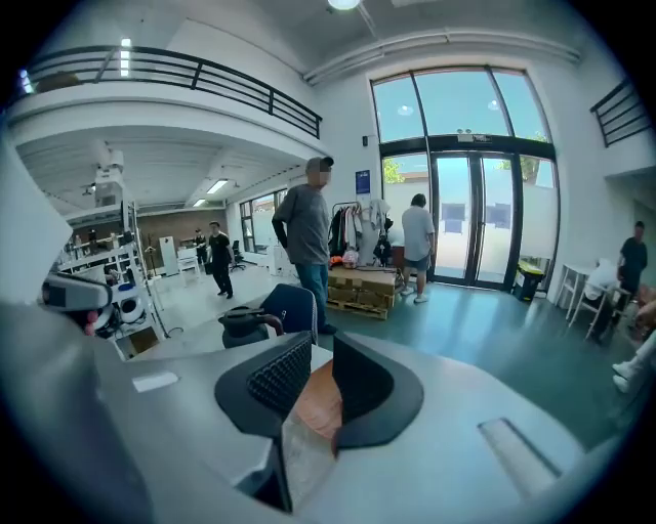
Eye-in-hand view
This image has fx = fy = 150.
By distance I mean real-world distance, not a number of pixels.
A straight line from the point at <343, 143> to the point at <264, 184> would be 270.5 centimeters long.
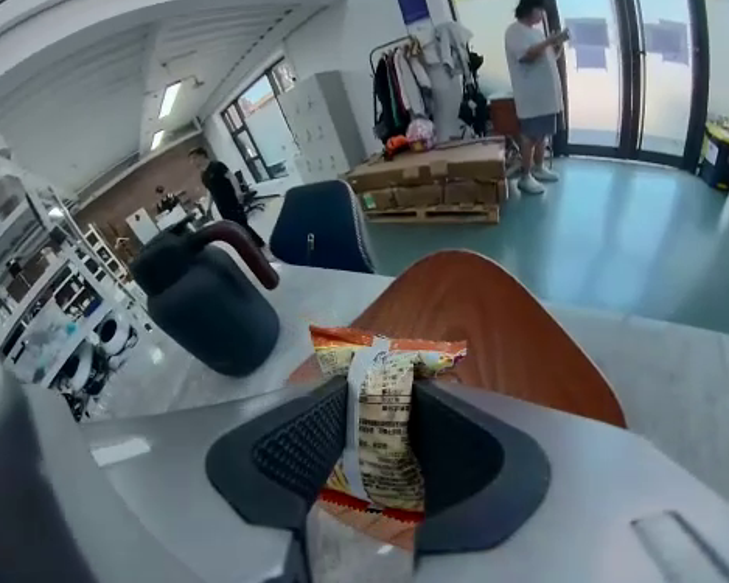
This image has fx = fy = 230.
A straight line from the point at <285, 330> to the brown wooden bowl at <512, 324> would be 32.3 centimeters long.
